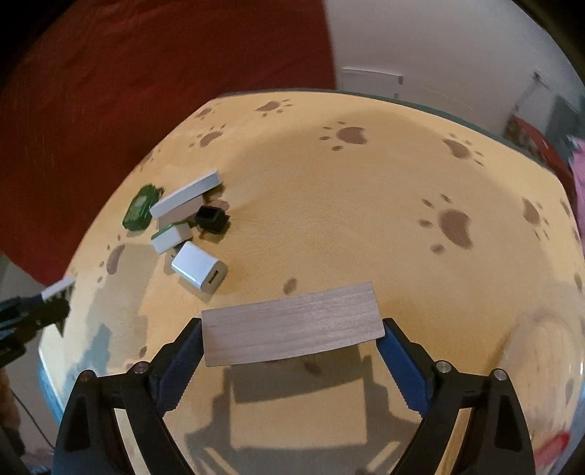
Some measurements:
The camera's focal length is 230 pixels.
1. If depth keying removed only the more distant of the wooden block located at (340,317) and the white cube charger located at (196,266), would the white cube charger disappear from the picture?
Yes
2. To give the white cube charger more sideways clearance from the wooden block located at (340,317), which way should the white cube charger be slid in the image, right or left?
Left
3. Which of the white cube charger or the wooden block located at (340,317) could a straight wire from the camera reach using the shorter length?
The wooden block
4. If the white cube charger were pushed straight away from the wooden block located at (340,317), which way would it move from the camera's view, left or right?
Left
